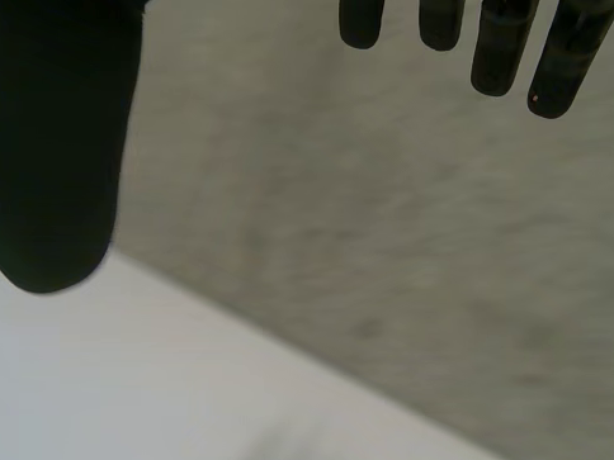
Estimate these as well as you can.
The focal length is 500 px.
<question>For this image, determine the depth of point (x=454, y=387).</question>
<answer>612 millimetres</answer>
<question>How far is point (x=382, y=105) located from point (x=457, y=90)?</question>
<answer>90 millimetres</answer>
<question>Give me the range from the camera to point (x=382, y=105).</question>
<answer>601 millimetres</answer>
<question>Need depth of point (x=270, y=350) from the camera.</question>
<answer>627 millimetres</answer>
<question>How far off is point (x=558, y=210) from whoever took this picture?</question>
<answer>558 millimetres</answer>
